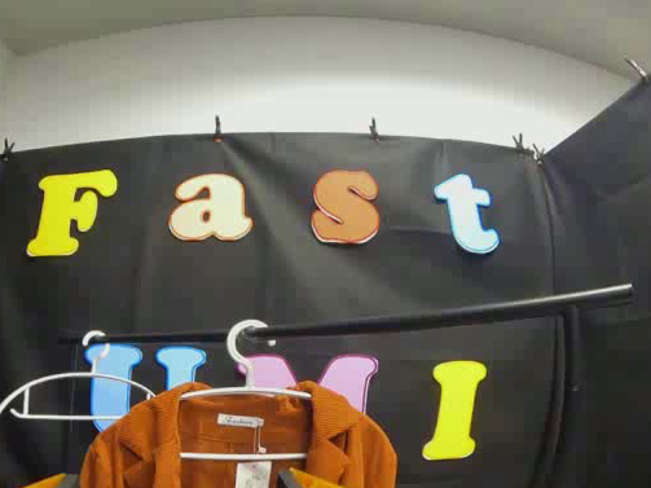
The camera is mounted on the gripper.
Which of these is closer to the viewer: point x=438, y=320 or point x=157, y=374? Point x=438, y=320
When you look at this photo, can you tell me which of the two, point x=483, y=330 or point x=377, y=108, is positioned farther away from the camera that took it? Point x=377, y=108
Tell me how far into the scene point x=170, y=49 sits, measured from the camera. 1.84m
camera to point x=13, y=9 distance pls 1.47m
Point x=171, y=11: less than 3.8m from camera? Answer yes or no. Yes
